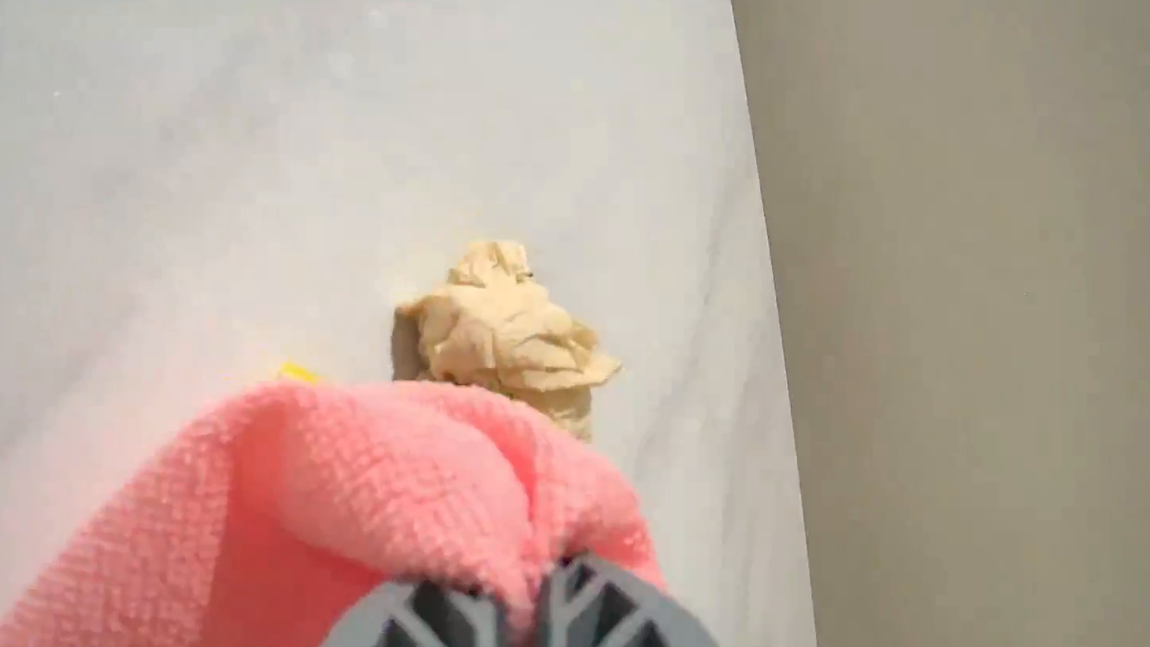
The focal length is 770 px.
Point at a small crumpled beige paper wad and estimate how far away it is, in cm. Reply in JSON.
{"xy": [502, 340], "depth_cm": 19.2}
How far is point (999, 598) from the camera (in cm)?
82.6
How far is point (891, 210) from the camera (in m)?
0.84
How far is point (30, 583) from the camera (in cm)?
11.2
